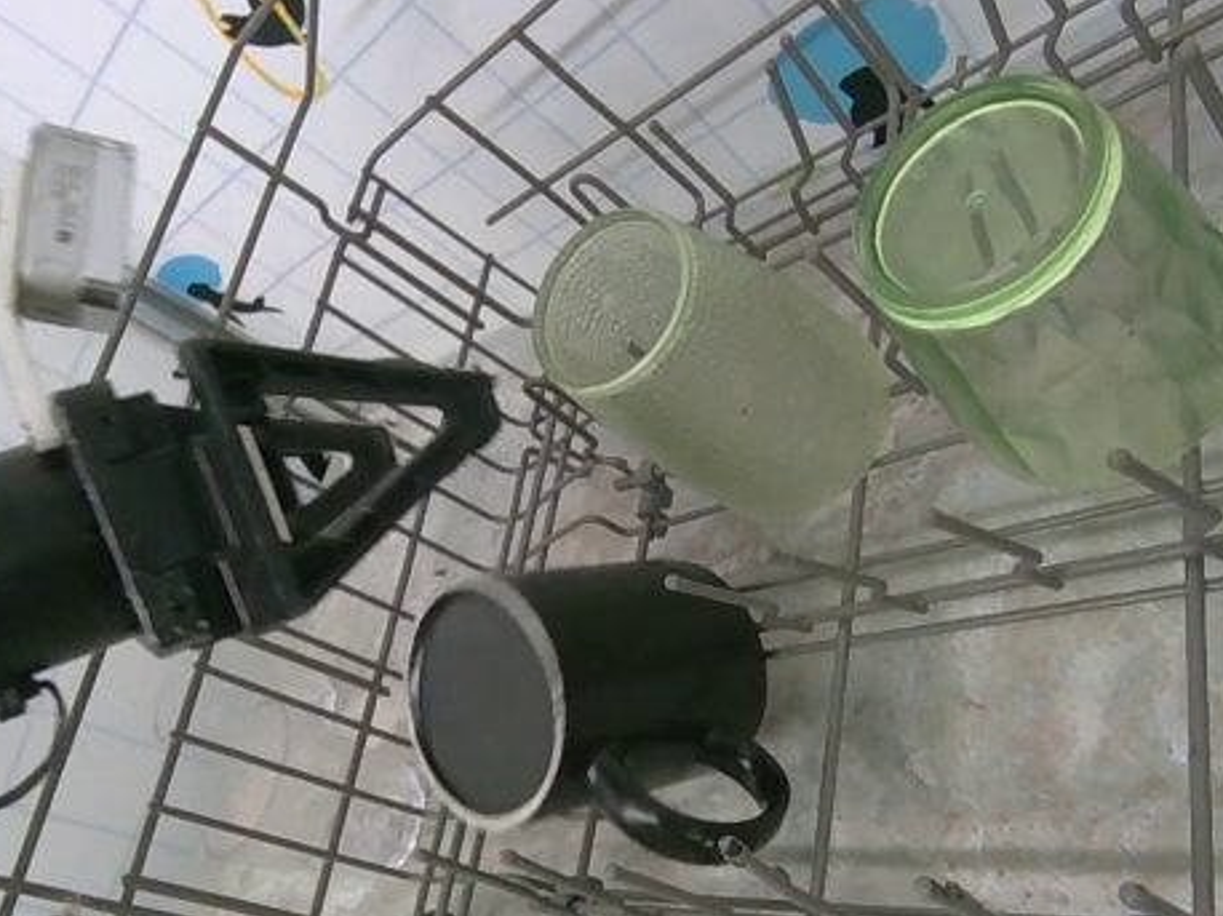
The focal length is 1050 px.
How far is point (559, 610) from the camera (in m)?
0.321
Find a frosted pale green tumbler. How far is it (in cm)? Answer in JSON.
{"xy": [679, 340], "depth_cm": 29.6}
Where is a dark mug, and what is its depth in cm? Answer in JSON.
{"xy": [567, 687], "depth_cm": 30.9}
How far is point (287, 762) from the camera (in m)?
0.711
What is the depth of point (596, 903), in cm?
41.7
